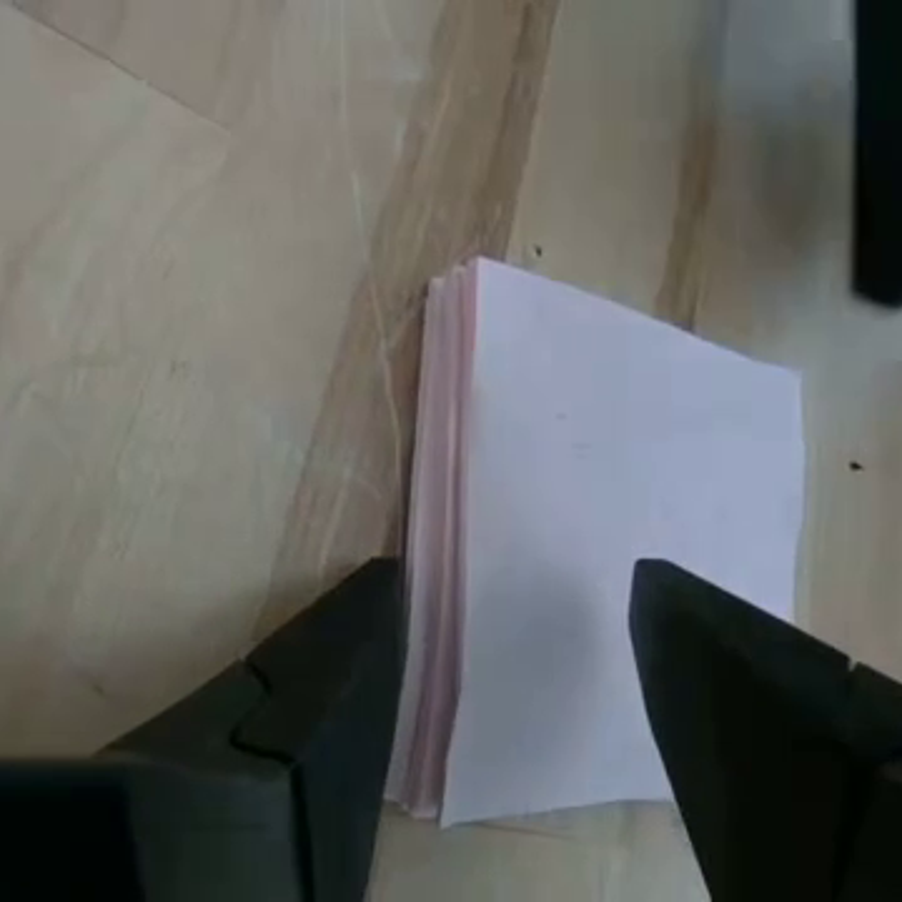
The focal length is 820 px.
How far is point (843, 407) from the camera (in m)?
0.191
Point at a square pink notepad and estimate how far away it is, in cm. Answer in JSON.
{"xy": [612, 514], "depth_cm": 12.7}
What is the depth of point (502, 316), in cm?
11.6
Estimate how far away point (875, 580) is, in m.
0.192
